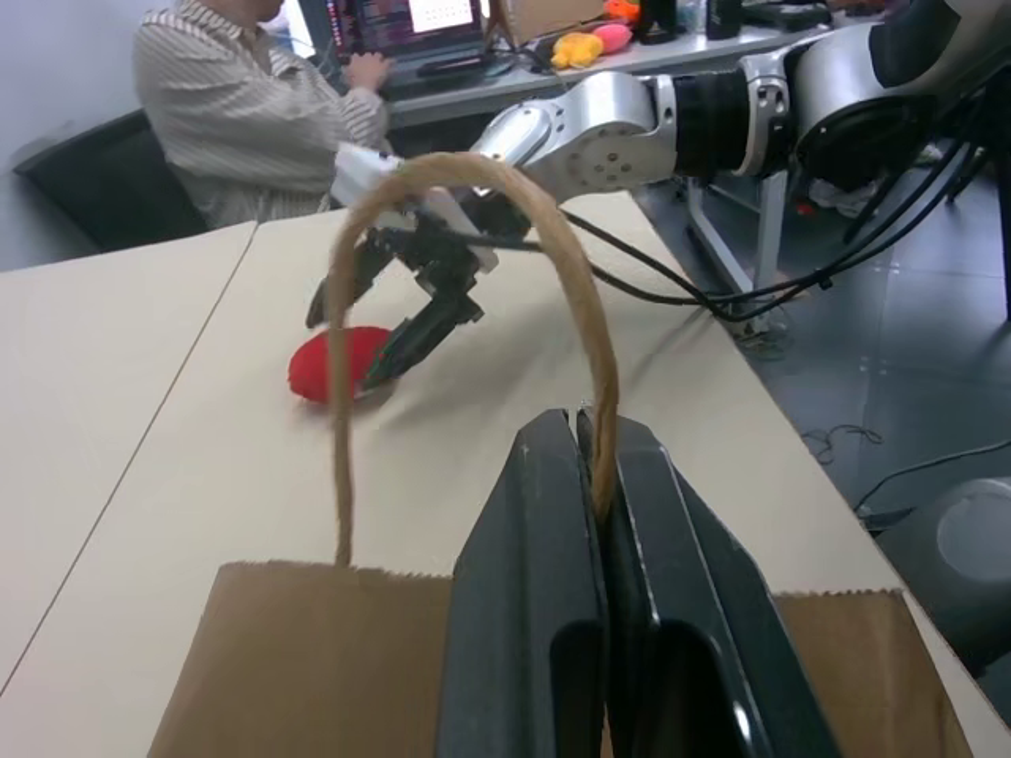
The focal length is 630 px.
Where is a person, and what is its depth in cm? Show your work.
Pixel: (237, 111)
Edges: (146, 114), (387, 114)
Span in the image = 387 − 146 = 241 px
Physical span ≈ 37.4 cm
Distance = focal length × physical span / span in the image = 630 × 37.4 / 241 = 97.8 cm
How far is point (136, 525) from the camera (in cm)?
36.3
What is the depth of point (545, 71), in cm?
111.5
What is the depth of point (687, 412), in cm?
36.3
